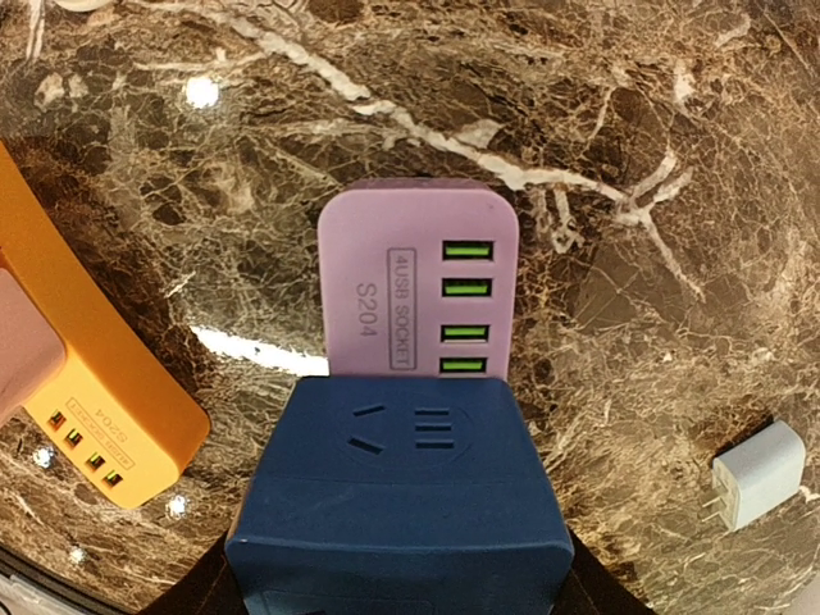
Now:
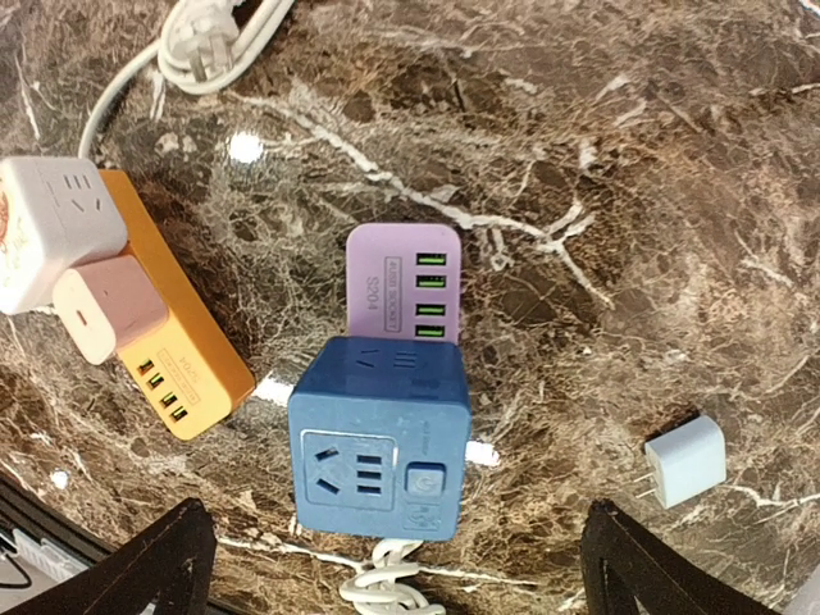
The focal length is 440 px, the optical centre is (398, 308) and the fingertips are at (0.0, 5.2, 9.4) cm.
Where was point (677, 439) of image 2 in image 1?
[755, 456]
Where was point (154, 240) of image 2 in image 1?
[43, 236]
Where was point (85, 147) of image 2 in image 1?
out of view
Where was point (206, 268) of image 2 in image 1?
[118, 269]
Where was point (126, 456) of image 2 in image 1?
[72, 502]
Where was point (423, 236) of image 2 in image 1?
[453, 211]
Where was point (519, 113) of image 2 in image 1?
[591, 14]
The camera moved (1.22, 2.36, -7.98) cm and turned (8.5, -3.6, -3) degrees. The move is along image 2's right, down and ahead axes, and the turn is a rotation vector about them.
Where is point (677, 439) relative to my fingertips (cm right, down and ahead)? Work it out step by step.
Same point in image 1: (755, 456)
Lens distortion: too large to triangulate
Estimated depth ≈ 20.5 cm
Right of the camera ≈ 15.7 cm
Down from the camera ≈ 7.4 cm
From the fingertips = (right, down, depth) - fingertips = (15.7, 7.4, 20.5) - (0.0, 5.2, 9.4) = (15.7, 2.2, 11.1) cm
Would the fingertips close on that exact spot? no
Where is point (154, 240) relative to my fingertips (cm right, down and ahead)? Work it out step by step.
Same point in image 1: (43, 236)
Lens distortion: too large to triangulate
Estimated depth ≈ 21.4 cm
Right of the camera ≈ -13.4 cm
Down from the camera ≈ -3.7 cm
From the fingertips = (right, down, depth) - fingertips = (-13.4, -3.7, 21.4) - (0.0, 5.2, 9.4) = (-13.4, -8.9, 12.0) cm
Would the fingertips close on that exact spot? no
